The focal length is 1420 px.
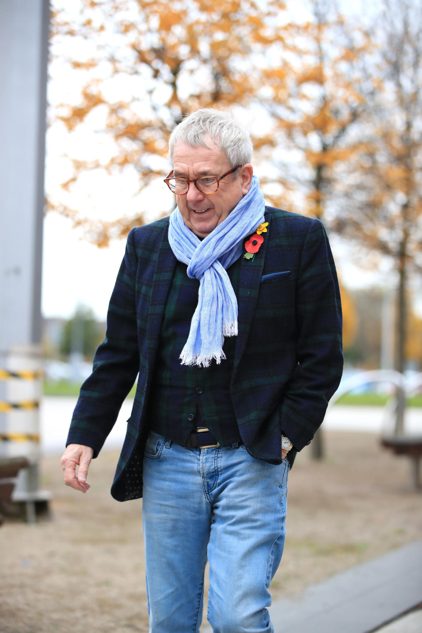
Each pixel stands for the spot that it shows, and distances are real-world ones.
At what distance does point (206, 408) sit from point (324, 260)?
0.64m

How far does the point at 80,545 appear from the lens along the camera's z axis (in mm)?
10578

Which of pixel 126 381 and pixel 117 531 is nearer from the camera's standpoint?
pixel 126 381

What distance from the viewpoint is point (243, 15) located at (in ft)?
46.7

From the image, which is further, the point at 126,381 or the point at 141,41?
the point at 141,41

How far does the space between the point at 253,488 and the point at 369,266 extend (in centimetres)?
1981

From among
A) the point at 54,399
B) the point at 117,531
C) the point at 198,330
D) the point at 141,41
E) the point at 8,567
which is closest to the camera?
the point at 198,330

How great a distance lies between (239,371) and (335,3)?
1439 cm

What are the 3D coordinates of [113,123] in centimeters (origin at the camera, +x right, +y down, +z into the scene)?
(-97, -193, 1421)

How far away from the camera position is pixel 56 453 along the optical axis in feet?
66.0

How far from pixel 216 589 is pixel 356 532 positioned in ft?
25.2

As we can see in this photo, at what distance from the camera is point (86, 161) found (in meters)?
14.5

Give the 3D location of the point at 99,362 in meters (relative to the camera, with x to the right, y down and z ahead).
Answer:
(-0.39, 0.16, 4.92)

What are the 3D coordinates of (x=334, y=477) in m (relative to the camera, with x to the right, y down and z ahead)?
(1.51, 1.96, 17.34)

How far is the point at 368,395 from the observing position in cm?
6675

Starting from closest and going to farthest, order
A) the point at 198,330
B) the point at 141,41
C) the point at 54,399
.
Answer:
1. the point at 198,330
2. the point at 141,41
3. the point at 54,399

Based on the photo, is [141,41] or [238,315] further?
[141,41]

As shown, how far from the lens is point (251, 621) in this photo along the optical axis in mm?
4121

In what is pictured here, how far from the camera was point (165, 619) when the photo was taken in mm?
4500

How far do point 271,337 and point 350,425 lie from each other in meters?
26.7

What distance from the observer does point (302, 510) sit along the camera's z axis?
13.4 metres

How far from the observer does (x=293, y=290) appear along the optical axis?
14.9 feet

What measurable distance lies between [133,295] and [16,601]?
11.6 ft
